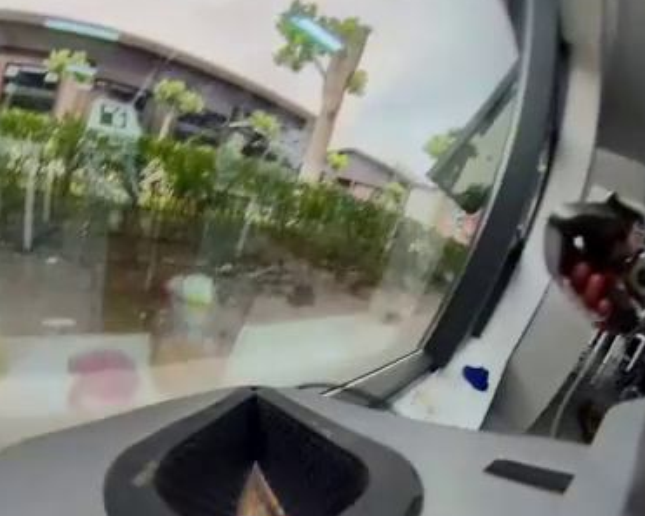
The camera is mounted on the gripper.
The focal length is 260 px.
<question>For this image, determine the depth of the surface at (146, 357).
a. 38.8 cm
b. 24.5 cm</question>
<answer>a.</answer>
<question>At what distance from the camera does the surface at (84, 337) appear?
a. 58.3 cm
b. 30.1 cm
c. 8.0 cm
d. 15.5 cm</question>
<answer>b.</answer>
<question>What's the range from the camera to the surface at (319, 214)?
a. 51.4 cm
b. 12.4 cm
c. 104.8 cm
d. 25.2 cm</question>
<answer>a.</answer>
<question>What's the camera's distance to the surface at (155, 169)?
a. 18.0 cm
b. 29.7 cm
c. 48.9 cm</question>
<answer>b.</answer>
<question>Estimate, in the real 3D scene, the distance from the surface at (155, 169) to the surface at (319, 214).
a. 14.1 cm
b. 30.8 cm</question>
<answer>b.</answer>
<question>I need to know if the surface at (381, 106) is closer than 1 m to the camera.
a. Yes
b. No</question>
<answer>a.</answer>
